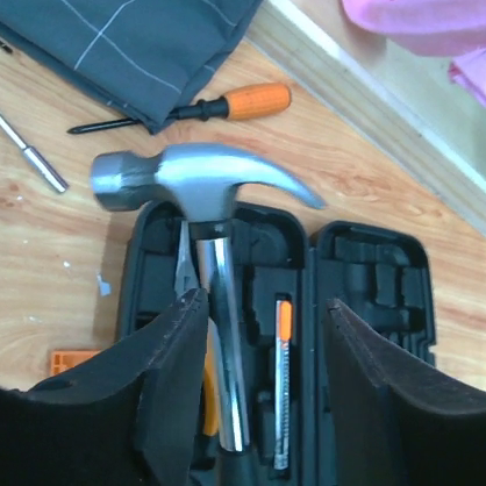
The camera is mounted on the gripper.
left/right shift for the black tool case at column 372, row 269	right by 95 mm
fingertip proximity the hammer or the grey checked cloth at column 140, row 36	the hammer
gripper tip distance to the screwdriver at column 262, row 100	269 mm
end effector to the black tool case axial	181 mm
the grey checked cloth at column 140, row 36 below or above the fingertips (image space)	above
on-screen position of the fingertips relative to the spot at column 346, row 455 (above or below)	above
